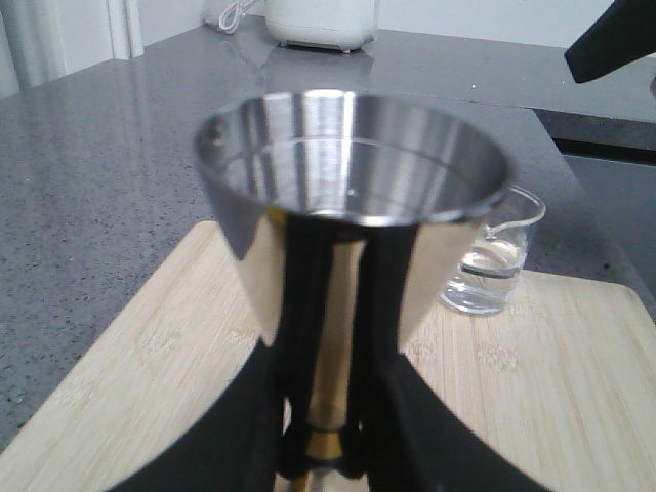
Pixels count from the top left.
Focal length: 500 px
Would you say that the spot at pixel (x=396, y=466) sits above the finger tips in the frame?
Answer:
no
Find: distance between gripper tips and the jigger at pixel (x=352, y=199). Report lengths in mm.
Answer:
44 mm
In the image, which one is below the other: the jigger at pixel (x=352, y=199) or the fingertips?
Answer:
the fingertips
